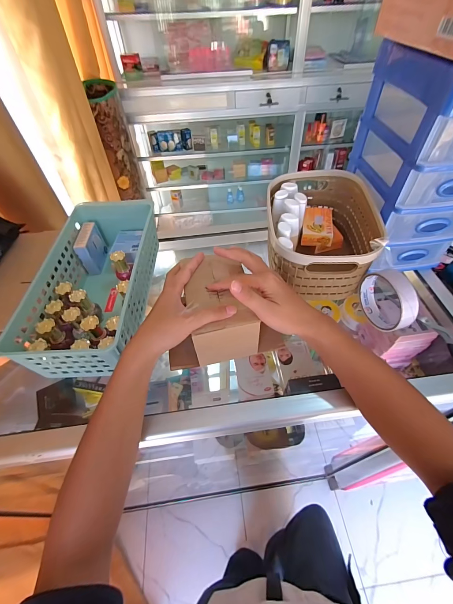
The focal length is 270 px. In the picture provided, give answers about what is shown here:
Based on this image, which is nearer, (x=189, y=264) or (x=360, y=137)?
(x=189, y=264)

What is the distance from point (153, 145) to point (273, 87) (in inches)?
27.12

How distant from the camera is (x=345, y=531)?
102.7cm

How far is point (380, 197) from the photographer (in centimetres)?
40.4

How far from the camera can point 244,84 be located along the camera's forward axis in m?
1.404

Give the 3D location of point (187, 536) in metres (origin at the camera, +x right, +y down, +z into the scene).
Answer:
(-0.150, 0.916, 1.057)

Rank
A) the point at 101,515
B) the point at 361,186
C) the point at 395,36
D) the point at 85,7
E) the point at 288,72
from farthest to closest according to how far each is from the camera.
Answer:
the point at 288,72
the point at 85,7
the point at 361,186
the point at 395,36
the point at 101,515

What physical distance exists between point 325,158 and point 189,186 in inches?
33.76

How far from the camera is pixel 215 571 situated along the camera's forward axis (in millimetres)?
983

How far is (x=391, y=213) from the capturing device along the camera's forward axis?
1.246 ft

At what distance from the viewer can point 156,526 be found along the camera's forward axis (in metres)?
1.076

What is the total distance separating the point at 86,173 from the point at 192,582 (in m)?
1.519

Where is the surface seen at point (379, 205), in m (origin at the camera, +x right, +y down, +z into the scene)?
(0.229, -0.144, 0.404)

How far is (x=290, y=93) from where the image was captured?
53.15 inches

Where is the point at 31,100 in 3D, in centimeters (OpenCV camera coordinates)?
(-56.3, -58.5, 81.2)

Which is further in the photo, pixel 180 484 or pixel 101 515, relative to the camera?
pixel 180 484

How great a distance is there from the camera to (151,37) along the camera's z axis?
1.419 m

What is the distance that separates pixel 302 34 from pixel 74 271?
5.252 feet

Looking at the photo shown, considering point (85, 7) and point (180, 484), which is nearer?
point (180, 484)

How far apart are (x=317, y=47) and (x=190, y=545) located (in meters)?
2.473

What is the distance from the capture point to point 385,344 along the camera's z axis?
478mm

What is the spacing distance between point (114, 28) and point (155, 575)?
2.447 meters

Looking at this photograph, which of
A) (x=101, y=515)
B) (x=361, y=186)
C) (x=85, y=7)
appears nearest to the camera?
(x=101, y=515)
